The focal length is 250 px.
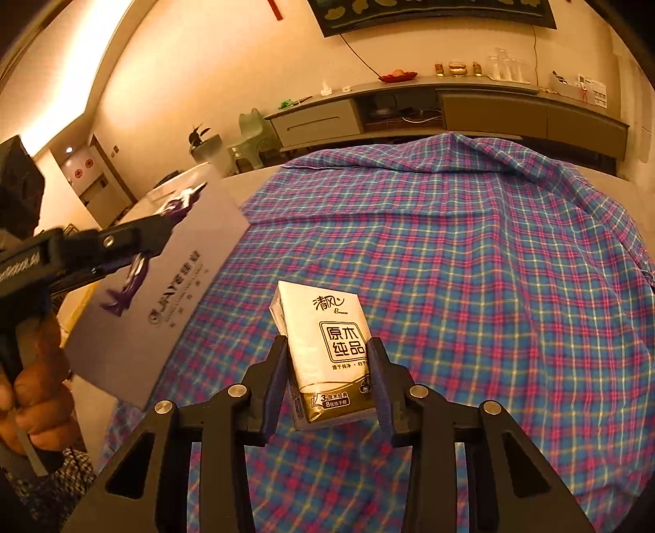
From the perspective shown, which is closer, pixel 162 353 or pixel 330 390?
pixel 330 390

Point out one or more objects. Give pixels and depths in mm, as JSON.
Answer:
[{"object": "cloth", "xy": [471, 266], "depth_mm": 186}, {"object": "box wall", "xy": [176, 303], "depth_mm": 246}]

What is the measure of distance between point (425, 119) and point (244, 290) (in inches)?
53.53

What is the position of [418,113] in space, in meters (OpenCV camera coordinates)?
(0.539, -0.965, 1.167)

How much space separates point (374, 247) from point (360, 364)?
0.498 ft

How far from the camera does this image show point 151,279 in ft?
0.700

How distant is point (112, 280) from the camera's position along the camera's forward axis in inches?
6.74

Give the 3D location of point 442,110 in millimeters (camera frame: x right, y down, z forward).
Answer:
(589, -850, 963)

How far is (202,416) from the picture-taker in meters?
0.065

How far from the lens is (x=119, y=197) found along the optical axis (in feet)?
11.836

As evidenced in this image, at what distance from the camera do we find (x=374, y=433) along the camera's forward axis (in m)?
0.135

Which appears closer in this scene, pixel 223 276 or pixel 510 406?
pixel 510 406

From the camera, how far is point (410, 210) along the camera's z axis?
0.251m

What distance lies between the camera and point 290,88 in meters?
1.459

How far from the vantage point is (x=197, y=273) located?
0.272 meters

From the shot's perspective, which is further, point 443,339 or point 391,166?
point 391,166

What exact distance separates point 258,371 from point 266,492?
11.7cm

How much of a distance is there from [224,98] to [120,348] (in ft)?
7.669
